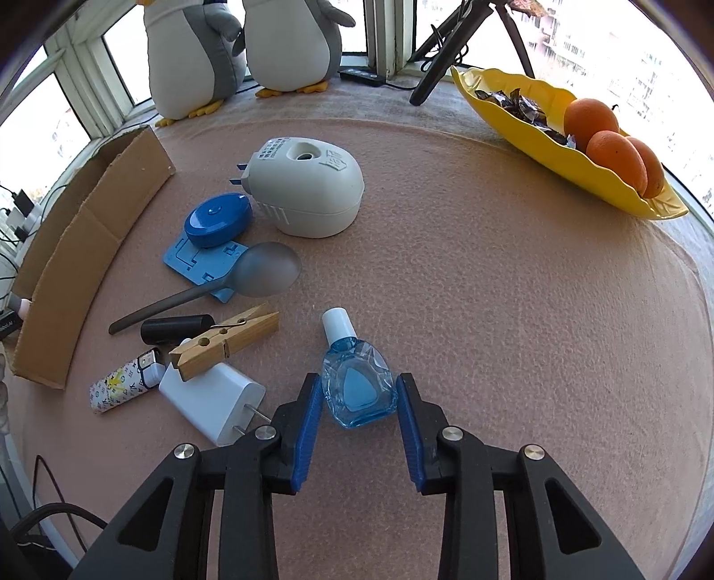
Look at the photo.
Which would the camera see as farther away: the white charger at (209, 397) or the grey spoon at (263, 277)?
The grey spoon
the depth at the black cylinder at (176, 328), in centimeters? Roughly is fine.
13 centimeters
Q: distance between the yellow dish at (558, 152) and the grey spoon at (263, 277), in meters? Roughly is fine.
0.22 meters
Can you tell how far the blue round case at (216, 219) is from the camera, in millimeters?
156 millimeters
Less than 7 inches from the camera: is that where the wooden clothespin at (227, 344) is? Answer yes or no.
Yes
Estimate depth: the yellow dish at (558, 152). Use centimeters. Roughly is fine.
14 centimeters
